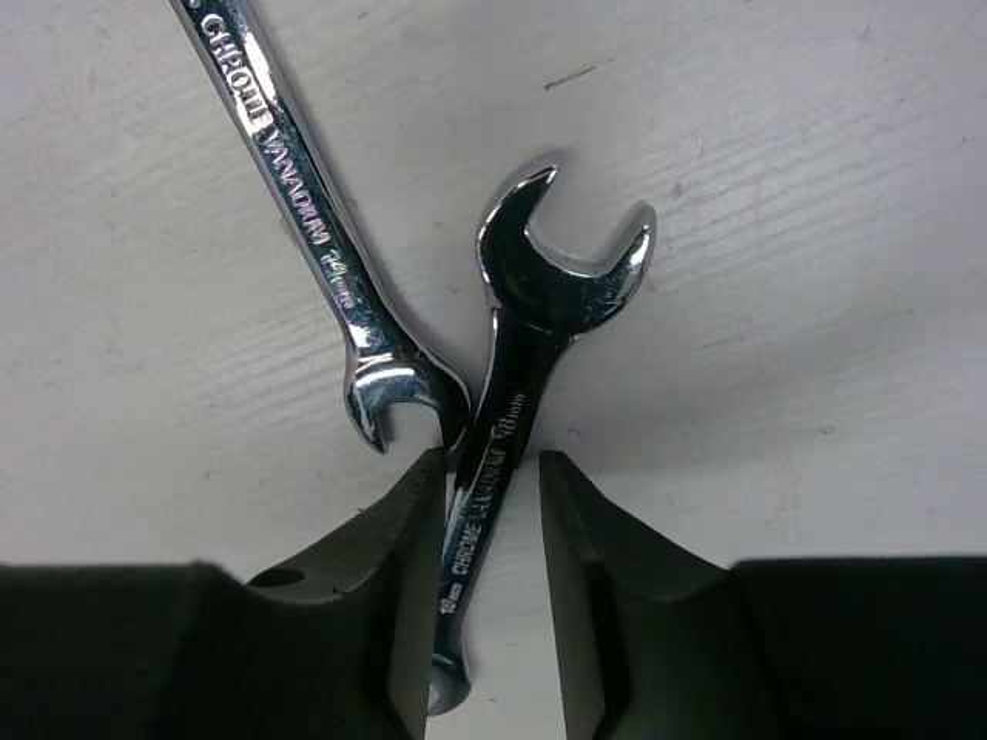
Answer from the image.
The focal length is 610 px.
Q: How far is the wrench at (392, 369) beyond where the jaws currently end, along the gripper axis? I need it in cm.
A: 0.9 centimetres
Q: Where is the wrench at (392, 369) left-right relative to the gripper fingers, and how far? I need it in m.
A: 0.022 metres left
